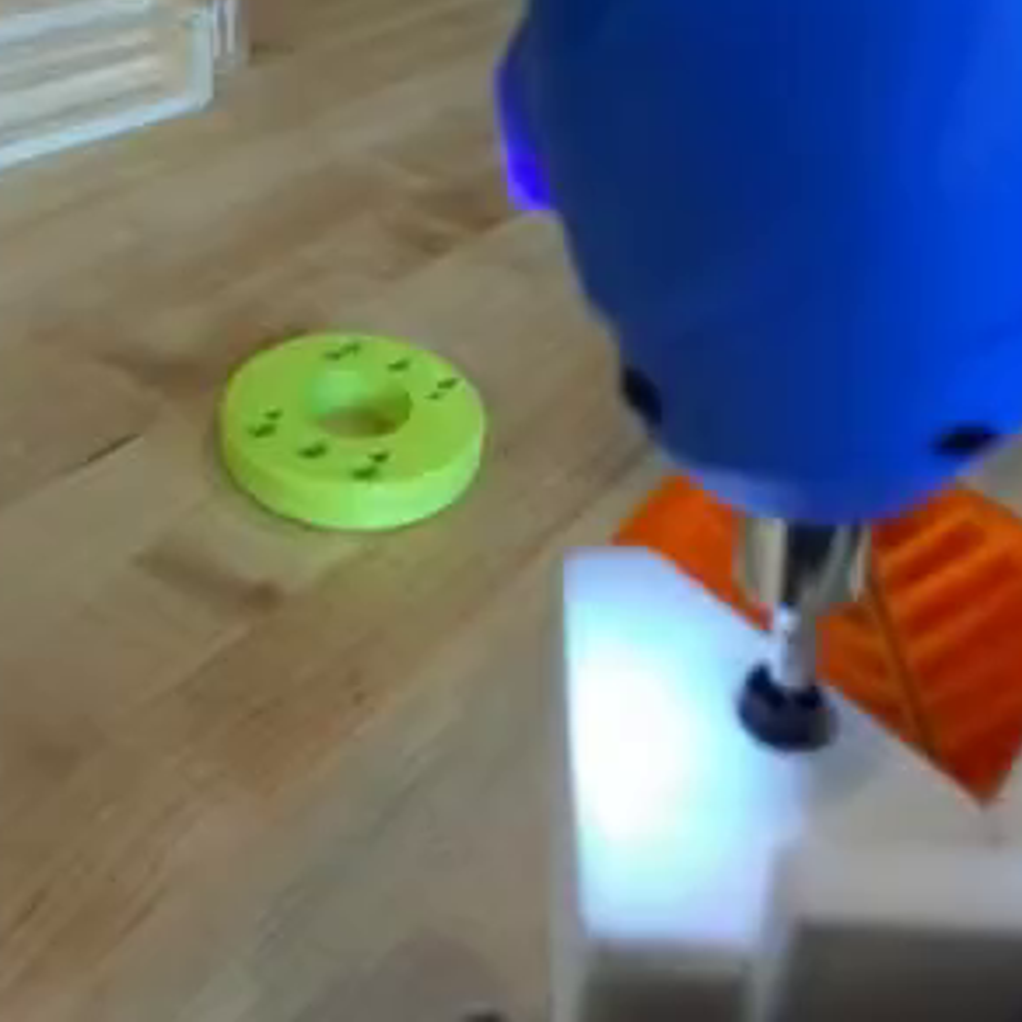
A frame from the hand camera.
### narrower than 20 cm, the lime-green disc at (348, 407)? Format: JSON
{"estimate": true}

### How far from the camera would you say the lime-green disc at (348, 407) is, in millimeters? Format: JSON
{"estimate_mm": 453}

